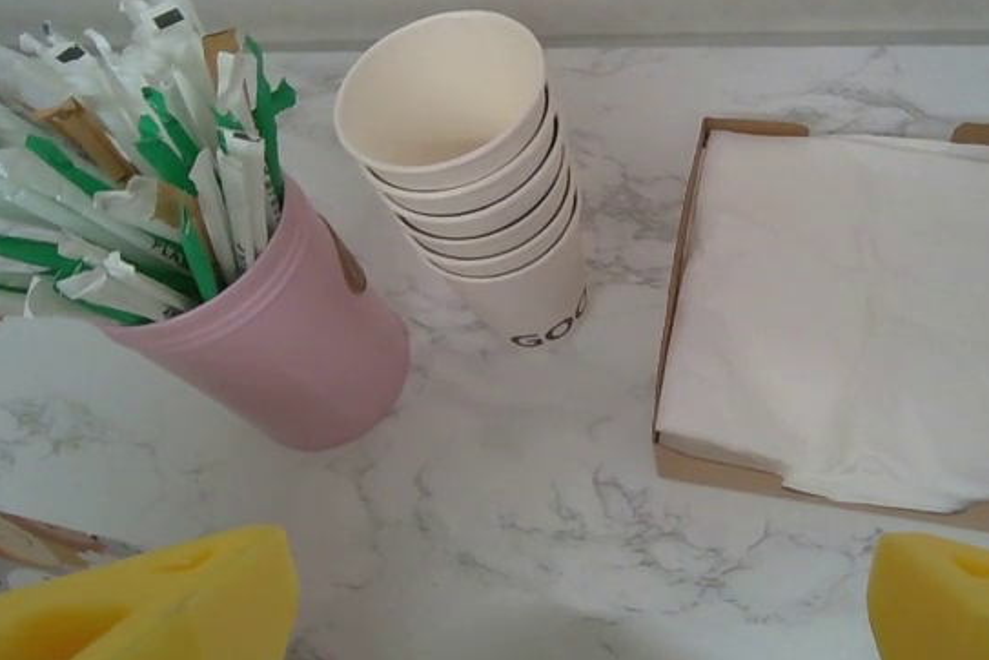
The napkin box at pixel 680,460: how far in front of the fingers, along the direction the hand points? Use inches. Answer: Approx. 8.1 in.
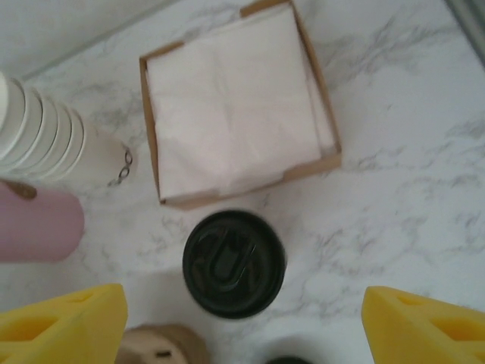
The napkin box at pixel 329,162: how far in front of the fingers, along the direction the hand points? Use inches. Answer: Approx. 8.9 in.
